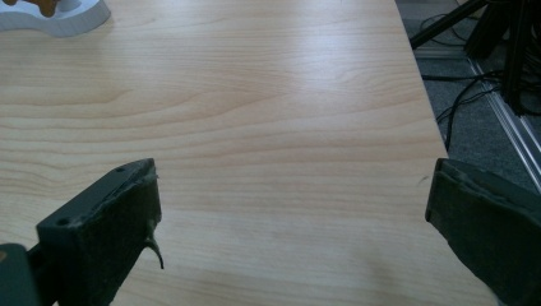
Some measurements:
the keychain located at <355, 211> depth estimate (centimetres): Not found
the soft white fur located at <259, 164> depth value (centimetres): Not visible
